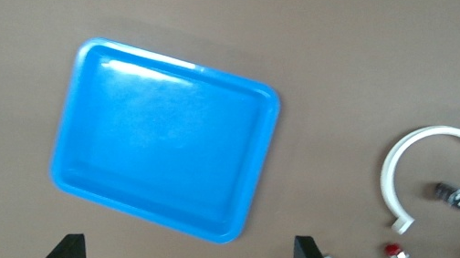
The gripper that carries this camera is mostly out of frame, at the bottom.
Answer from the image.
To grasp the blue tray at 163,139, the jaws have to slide left.
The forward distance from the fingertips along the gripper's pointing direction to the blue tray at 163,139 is 43 cm.
